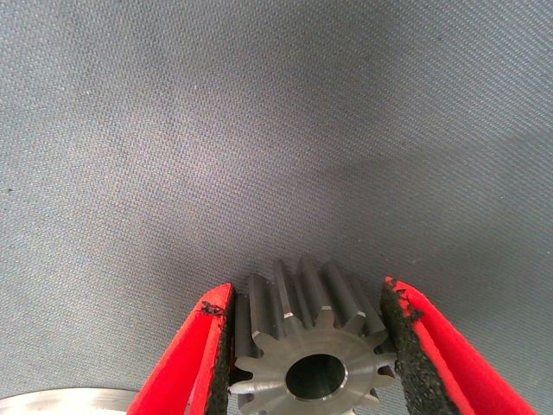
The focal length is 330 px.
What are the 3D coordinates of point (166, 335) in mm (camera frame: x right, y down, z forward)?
(-35, 40, 99)

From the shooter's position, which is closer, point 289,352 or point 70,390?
point 289,352

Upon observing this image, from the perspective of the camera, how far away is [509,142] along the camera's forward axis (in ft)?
0.30

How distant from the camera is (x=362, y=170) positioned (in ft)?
0.29

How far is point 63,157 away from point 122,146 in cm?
1.4

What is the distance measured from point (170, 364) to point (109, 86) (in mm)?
62

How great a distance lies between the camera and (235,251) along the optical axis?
0.09 m

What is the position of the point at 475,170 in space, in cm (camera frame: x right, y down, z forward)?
(5.5, -0.9, 9.4)

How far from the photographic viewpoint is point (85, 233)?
8.6cm

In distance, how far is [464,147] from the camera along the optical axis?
3.58 inches

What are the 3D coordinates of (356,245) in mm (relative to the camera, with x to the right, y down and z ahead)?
(22, 13, 97)

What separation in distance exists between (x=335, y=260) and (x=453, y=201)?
38 mm

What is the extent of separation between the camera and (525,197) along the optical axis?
99 millimetres

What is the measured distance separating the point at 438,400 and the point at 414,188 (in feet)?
0.17

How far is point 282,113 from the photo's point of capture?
82 mm

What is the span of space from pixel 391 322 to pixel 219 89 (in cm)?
7.1

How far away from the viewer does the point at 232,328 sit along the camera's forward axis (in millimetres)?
84

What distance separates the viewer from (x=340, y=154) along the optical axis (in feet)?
0.29

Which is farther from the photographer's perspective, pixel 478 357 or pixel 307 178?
pixel 307 178

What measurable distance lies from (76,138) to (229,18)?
4.5 cm
